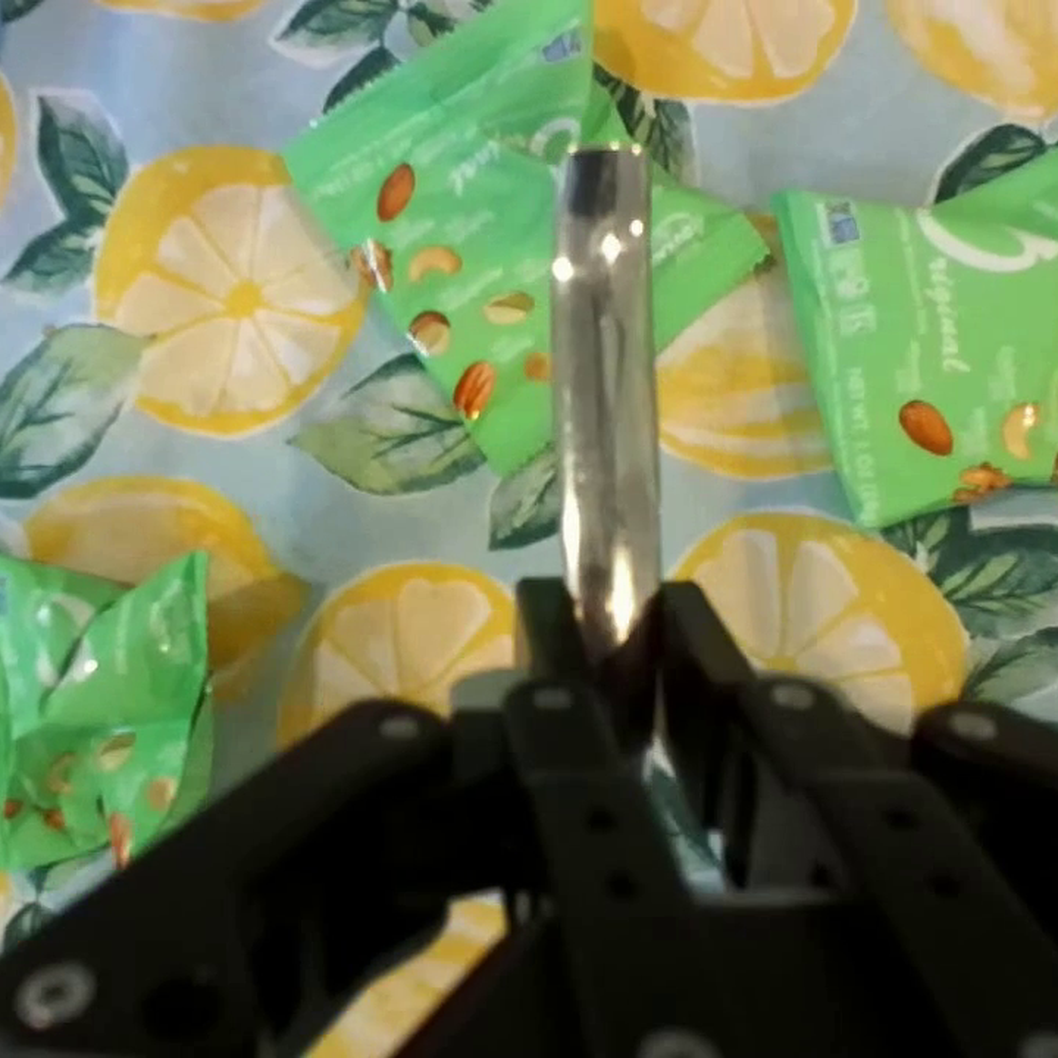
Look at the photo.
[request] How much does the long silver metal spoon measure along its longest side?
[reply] 0.081 m
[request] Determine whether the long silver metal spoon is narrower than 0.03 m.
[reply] yes
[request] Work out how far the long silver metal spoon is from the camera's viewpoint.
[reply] 0.159 m
